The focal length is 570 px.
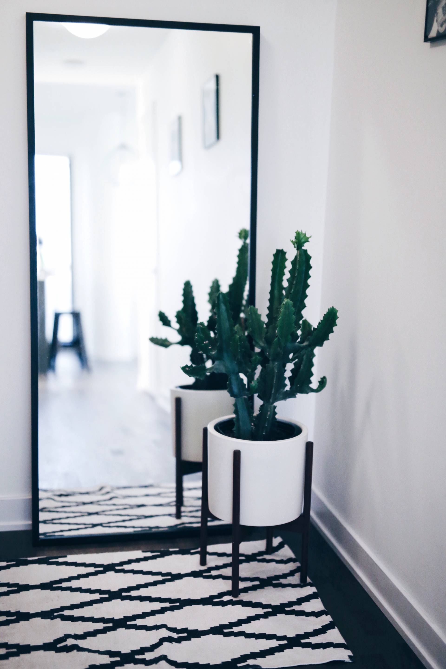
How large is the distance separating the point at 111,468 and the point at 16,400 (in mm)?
464

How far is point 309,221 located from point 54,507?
1.42 meters

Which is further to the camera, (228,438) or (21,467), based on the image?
(21,467)

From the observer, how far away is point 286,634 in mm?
1530

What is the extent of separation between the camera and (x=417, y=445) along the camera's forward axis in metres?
1.48

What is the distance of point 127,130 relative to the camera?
2.13 metres

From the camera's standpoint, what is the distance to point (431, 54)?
1403 mm

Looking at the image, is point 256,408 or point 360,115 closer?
point 360,115

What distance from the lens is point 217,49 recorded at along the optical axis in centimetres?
198

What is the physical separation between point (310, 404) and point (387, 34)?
128 cm

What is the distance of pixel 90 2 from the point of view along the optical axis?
1.86 m

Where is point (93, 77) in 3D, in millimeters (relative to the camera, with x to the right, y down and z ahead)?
(-463, -920, 2051)

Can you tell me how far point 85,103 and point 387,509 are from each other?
1.70 metres

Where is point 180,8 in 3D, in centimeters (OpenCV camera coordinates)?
(-14, -109, 191)

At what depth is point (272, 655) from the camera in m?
1.46

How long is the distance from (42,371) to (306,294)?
0.97 metres

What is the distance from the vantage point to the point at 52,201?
6.53 feet

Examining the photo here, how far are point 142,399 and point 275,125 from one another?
45.9 inches

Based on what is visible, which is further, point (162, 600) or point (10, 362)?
point (10, 362)

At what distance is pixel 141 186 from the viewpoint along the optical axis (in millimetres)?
2178

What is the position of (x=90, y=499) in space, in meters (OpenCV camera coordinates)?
(-0.52, 0.64, 2.22)
